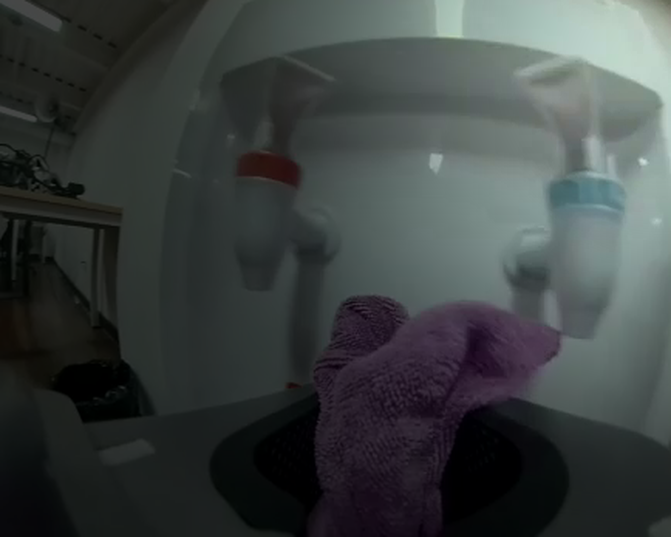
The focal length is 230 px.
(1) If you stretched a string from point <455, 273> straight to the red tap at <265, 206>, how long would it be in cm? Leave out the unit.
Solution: 7.4
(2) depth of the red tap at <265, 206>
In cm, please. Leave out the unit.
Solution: 6.9
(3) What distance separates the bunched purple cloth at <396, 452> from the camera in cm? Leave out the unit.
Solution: 6.0
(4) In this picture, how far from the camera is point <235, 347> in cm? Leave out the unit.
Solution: 13.2
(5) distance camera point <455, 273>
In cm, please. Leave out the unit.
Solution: 8.7
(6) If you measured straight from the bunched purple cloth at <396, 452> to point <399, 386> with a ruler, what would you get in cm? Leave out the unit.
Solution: 2.2
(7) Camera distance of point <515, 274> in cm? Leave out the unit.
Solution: 7.7
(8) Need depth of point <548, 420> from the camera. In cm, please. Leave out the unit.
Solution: 4.8
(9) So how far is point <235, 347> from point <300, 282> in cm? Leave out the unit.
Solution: 5.8
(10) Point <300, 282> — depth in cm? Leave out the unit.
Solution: 11.7
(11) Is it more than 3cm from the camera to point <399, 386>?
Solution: Yes
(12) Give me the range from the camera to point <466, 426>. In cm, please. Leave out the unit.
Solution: 6.1
